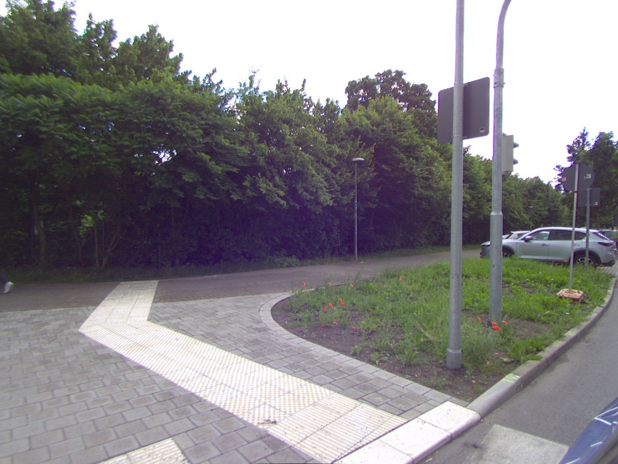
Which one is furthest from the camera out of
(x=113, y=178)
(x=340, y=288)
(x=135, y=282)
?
(x=113, y=178)

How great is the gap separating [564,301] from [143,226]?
1119 cm

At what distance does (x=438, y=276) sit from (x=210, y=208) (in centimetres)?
731

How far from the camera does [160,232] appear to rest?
489 inches

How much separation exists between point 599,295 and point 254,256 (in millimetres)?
9987

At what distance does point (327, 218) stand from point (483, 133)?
11.6 m

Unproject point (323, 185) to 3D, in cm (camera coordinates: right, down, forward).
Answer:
(53, -169, 1435)

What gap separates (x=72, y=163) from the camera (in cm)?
1061

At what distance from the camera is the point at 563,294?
27.8 feet

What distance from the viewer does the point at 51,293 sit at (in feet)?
26.0

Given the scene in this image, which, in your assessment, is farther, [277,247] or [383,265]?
[277,247]

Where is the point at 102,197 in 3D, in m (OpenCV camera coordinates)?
(-5.95, -0.96, 10.88)

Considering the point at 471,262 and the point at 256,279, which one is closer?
the point at 256,279

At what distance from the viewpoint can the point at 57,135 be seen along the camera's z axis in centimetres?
826

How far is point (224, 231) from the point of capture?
12.7 m

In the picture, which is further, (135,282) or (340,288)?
(135,282)

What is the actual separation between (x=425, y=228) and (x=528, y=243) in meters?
9.17

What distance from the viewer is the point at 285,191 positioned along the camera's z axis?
1177 centimetres

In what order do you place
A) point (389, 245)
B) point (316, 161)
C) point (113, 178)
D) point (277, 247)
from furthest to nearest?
point (389, 245) → point (277, 247) → point (316, 161) → point (113, 178)

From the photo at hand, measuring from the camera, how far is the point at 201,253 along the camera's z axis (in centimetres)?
1277

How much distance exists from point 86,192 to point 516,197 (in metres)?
35.4

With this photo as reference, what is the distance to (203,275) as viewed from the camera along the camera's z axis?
33.9ft

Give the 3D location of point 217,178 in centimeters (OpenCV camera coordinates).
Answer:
(-245, -138, 1018)
